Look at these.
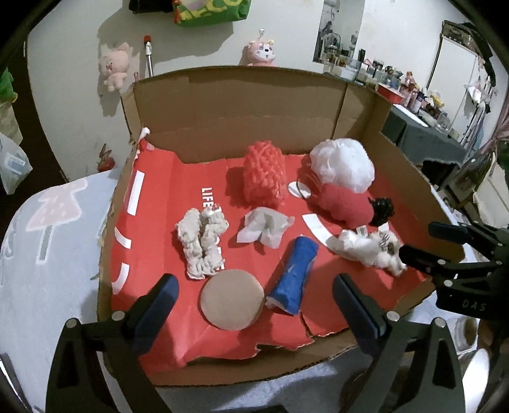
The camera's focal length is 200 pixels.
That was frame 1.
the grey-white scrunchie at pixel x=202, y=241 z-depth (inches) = 6.5
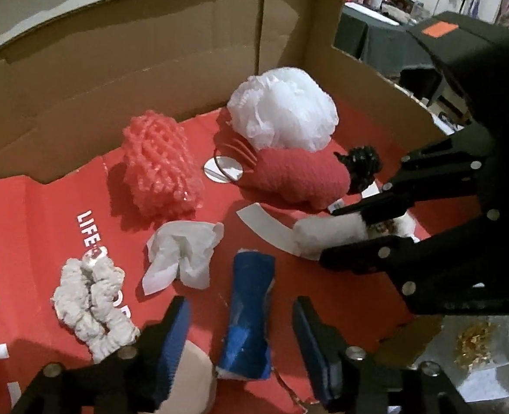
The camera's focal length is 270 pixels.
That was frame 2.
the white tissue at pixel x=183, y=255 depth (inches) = 5.8
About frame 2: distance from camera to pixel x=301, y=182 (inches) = 7.3
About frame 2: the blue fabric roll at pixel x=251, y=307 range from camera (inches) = 5.4
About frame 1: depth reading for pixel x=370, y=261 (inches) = 7.0
